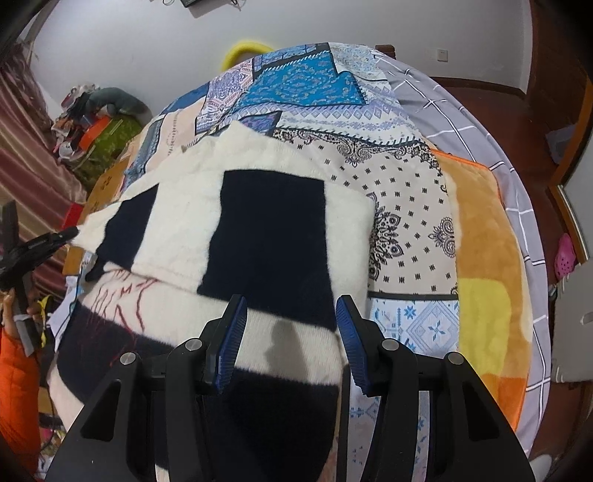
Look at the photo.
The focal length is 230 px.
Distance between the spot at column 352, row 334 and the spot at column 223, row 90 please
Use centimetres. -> 68.0 cm
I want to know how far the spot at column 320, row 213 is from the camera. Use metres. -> 0.201 m
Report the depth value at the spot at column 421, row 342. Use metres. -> 0.180 m
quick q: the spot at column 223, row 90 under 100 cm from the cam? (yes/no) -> Yes
